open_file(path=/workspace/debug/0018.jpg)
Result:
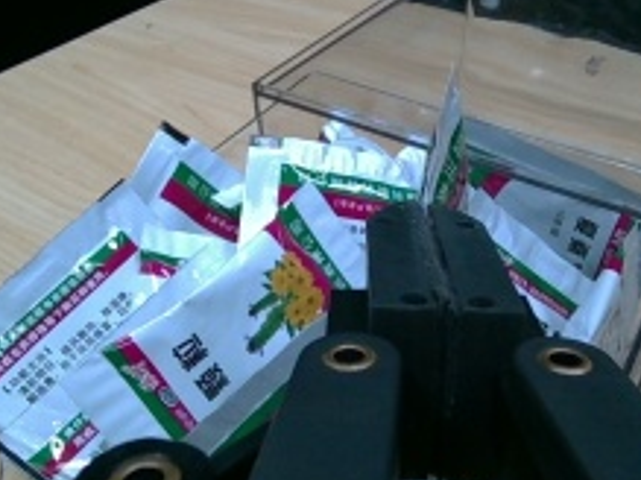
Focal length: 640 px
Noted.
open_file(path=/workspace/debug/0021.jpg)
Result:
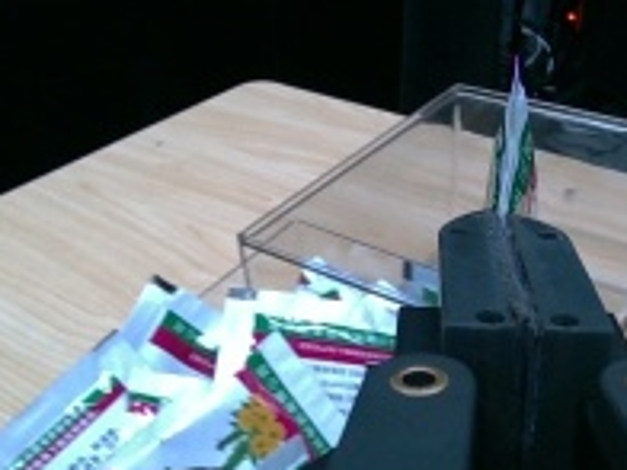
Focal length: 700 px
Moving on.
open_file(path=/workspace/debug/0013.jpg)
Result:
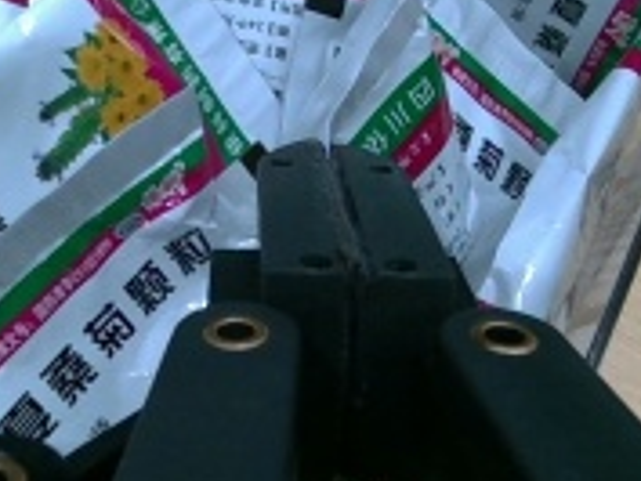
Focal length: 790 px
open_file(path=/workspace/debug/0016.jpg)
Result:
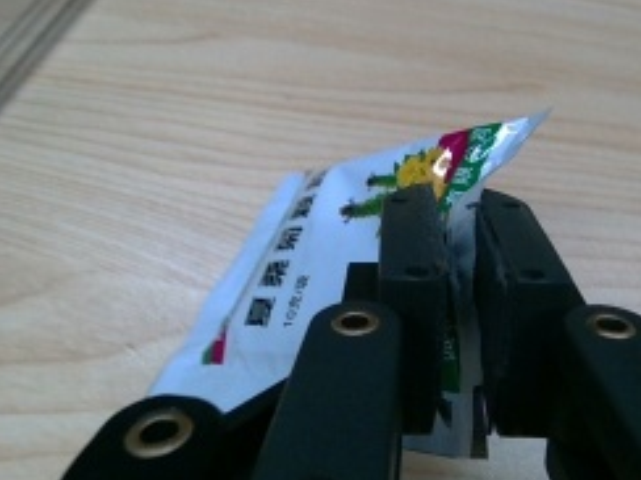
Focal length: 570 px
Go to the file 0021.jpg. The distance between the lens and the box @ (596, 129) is 36 cm.
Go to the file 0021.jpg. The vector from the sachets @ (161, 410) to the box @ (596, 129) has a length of 26 cm.
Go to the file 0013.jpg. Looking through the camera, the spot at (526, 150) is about 16 cm away.
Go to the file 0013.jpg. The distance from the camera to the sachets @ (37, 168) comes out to 12 cm.
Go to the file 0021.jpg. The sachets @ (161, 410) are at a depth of 23 cm.
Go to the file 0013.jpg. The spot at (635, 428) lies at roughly 6 cm from the camera.
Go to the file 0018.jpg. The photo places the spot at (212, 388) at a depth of 15 cm.
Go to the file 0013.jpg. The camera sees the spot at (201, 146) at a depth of 13 cm.
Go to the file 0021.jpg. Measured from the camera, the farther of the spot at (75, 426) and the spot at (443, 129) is the spot at (443, 129).
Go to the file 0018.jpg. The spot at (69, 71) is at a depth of 49 cm.
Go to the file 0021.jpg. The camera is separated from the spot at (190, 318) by 27 cm.
